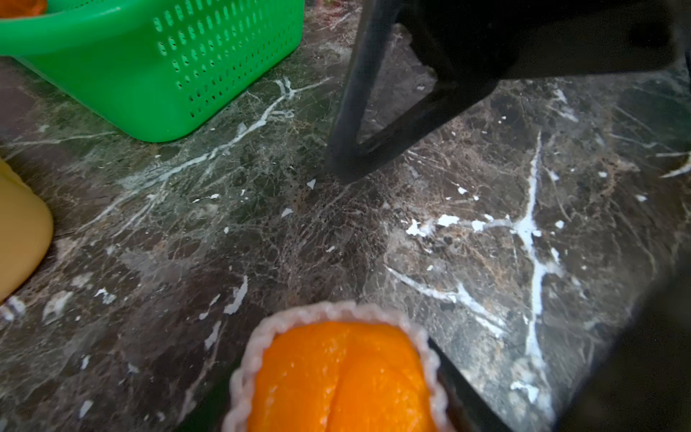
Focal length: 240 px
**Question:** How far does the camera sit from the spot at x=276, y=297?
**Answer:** Roughly 14.2 cm

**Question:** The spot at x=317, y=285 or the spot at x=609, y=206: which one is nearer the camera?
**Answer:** The spot at x=317, y=285

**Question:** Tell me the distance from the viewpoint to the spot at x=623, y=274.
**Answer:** Roughly 15.0 cm

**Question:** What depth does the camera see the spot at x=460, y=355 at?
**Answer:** Roughly 8.7 cm

